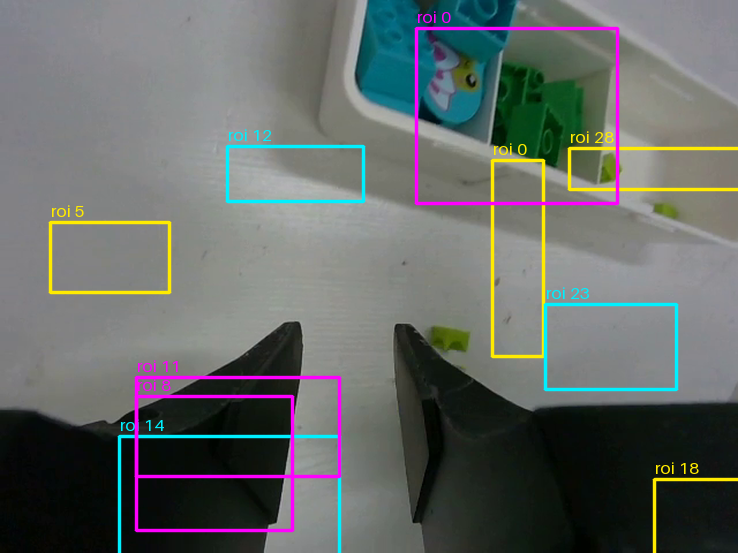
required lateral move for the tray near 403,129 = Right.
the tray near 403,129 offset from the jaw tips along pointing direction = 8.7 cm.
